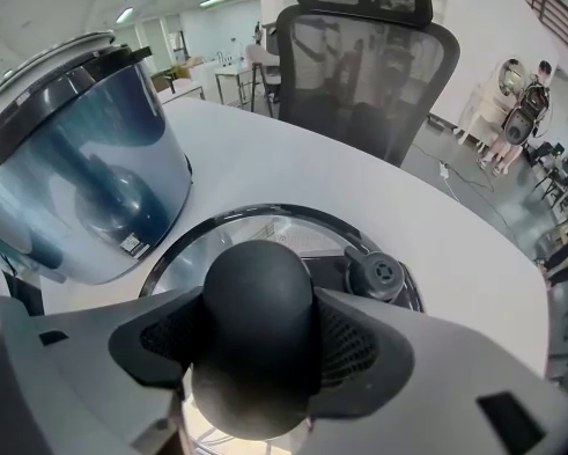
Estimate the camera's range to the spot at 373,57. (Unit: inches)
12.7
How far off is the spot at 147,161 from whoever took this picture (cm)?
14.1
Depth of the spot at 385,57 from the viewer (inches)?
12.1
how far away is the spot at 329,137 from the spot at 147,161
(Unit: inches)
21.3
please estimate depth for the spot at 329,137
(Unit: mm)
532
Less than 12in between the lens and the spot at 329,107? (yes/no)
no
